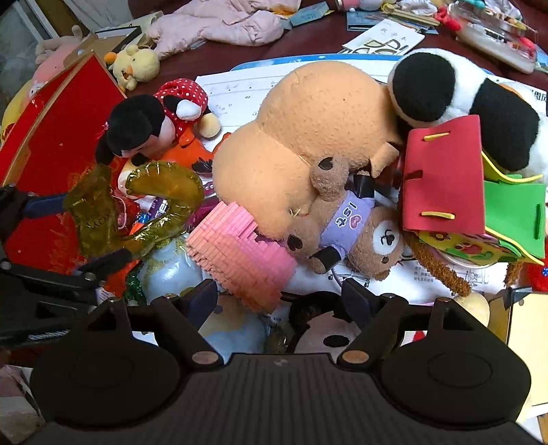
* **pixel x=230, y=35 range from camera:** 62 cm
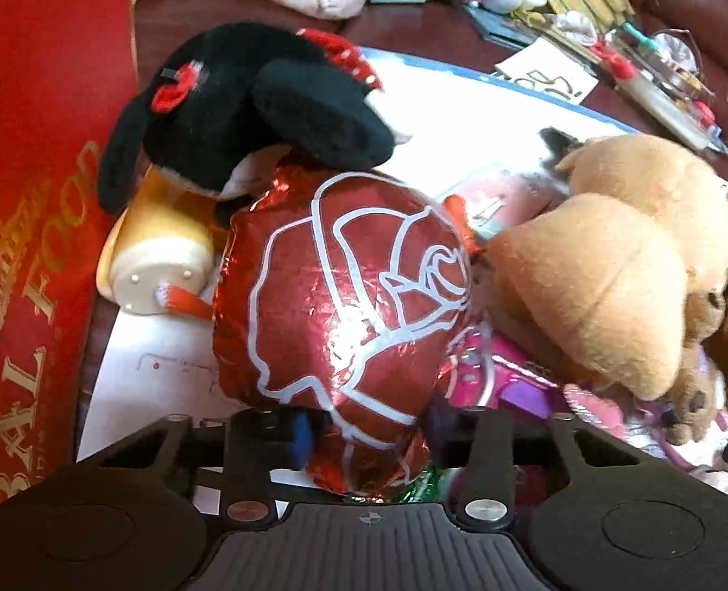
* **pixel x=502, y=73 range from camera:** 49 cm
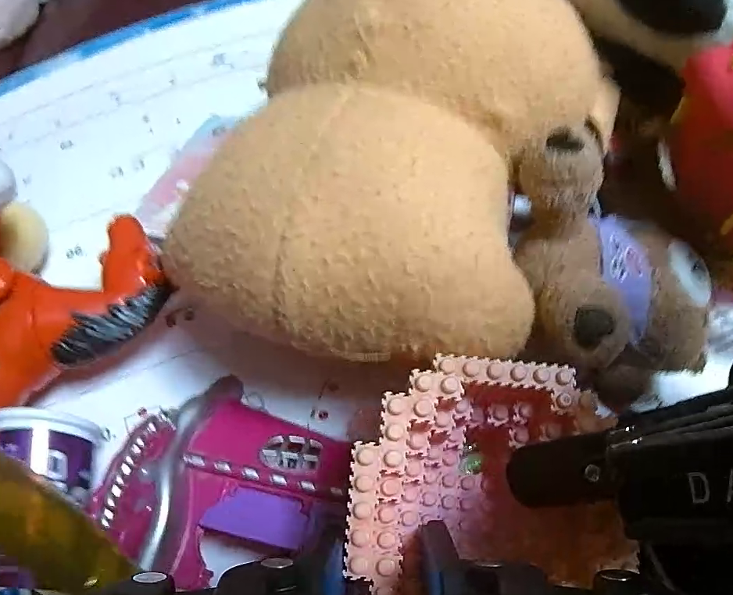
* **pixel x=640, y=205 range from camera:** 24 cm
